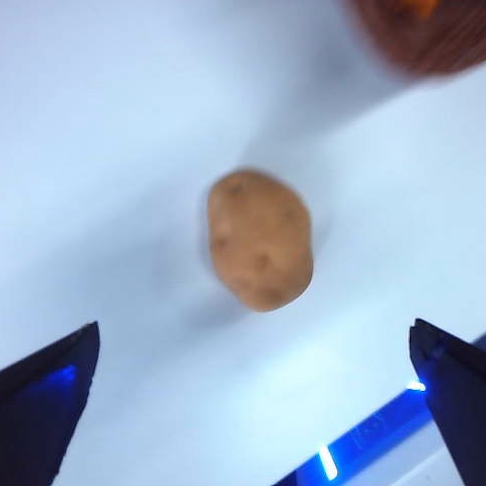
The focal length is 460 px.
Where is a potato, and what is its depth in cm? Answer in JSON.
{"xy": [259, 238], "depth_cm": 25.9}
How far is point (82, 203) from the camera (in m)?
0.326
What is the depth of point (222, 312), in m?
0.316
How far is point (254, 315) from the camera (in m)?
0.316
